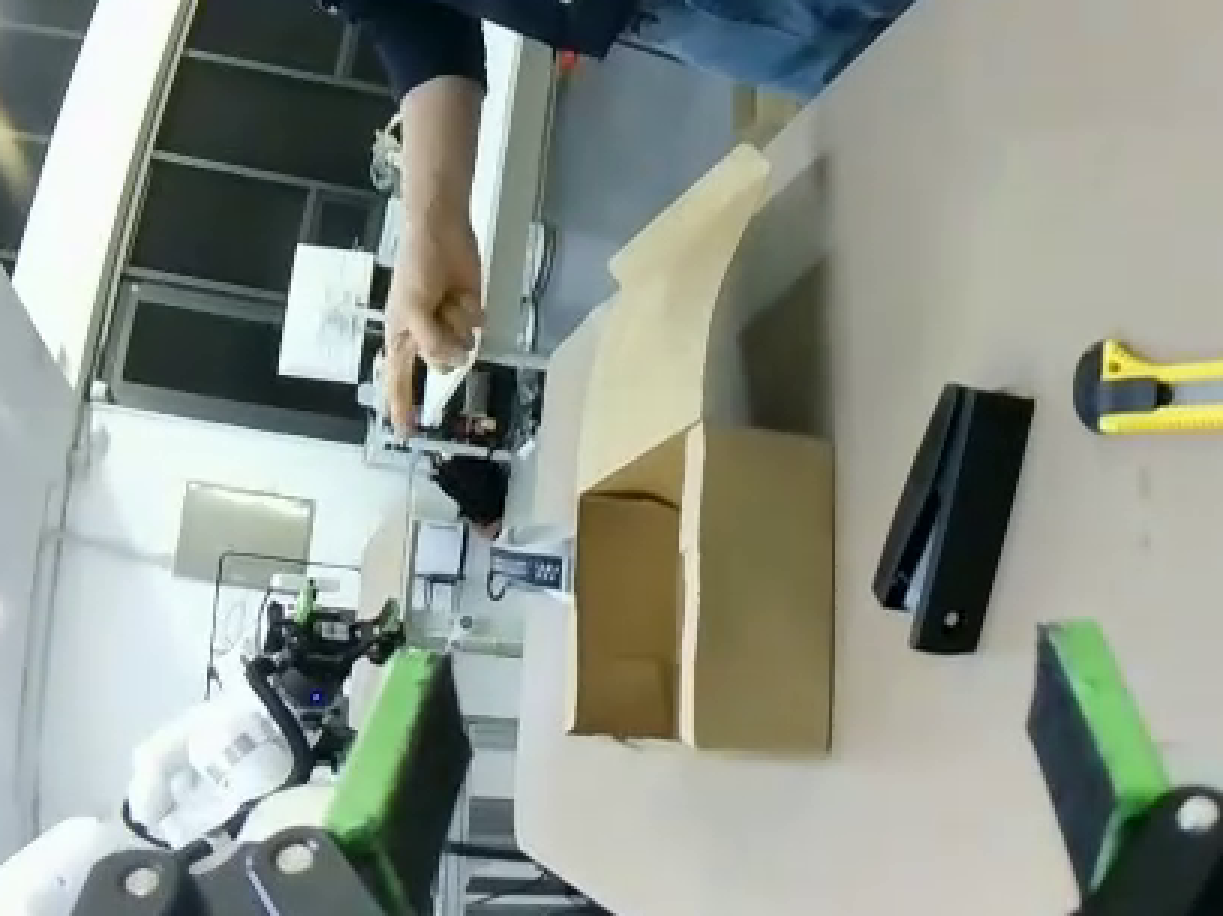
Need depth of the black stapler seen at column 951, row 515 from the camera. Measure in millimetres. 461
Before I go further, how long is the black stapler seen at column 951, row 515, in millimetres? 120
